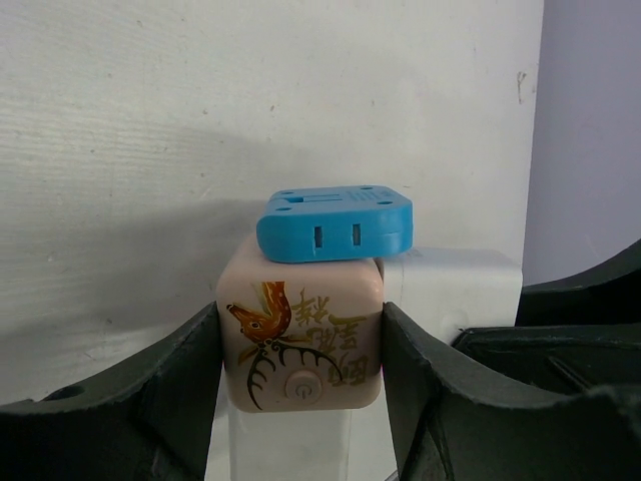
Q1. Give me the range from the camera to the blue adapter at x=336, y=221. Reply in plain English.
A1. In camera coordinates, the blue adapter at x=336, y=221 has a depth of 12.7 cm.

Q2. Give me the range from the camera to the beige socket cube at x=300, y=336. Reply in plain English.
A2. In camera coordinates, the beige socket cube at x=300, y=336 has a depth of 13.0 cm.

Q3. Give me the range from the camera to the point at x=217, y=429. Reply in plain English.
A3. In camera coordinates, the point at x=217, y=429 has a depth of 21.5 cm.

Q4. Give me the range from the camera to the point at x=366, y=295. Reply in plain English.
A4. In camera coordinates, the point at x=366, y=295 has a depth of 12.9 cm.

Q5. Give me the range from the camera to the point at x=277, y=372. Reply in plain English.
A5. In camera coordinates, the point at x=277, y=372 has a depth of 13.2 cm.

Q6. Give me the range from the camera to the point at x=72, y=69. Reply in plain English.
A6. In camera coordinates, the point at x=72, y=69 has a depth of 14.8 cm.

